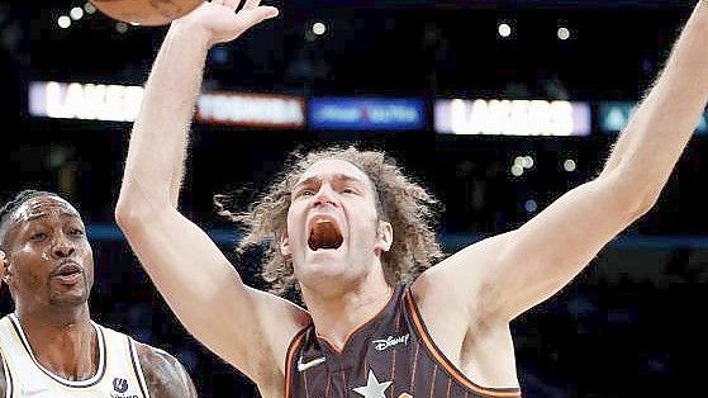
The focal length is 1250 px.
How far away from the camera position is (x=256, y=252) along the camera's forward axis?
15146 mm

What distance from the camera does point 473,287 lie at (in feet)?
10.3

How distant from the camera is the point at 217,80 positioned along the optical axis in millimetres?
15770

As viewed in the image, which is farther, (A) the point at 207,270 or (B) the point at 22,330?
(B) the point at 22,330

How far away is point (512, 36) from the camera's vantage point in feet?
56.2

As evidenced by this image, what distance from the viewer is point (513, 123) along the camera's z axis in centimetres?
1591

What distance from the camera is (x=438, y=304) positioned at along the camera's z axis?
10.4 feet

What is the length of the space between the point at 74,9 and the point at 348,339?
43.2 ft

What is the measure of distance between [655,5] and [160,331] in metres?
7.19

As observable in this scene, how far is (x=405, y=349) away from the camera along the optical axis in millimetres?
3110

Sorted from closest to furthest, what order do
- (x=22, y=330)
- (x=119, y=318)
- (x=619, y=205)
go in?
(x=619, y=205) < (x=22, y=330) < (x=119, y=318)

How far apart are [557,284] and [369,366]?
51cm

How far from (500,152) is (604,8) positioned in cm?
255

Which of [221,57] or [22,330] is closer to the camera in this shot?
[22,330]

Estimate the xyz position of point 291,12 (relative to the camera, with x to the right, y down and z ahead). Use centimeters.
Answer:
(-80, -239, 1602)

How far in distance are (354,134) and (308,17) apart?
166 cm

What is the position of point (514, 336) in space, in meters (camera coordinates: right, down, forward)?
(2.05, 1.75, 15.93)

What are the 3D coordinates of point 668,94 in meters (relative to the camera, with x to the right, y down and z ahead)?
(0.72, -0.24, 2.89)

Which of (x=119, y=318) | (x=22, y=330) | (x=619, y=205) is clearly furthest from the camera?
(x=119, y=318)

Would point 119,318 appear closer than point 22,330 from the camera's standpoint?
No

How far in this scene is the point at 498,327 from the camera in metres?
3.15

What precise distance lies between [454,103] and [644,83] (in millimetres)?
2661

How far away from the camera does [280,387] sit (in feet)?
11.2
